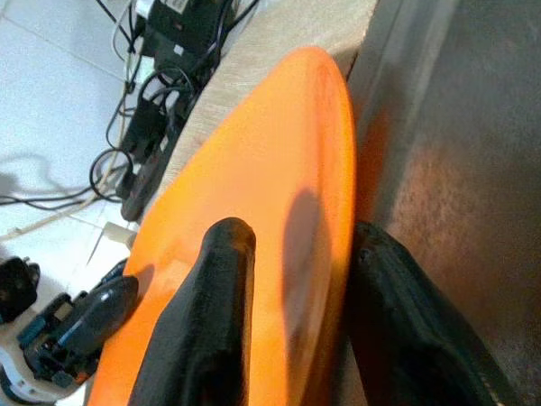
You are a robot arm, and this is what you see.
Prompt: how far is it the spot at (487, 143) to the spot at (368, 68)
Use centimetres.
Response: 5 cm

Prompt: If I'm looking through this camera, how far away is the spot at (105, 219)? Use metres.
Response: 0.70 m

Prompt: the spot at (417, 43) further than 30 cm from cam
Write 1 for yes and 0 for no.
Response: 0

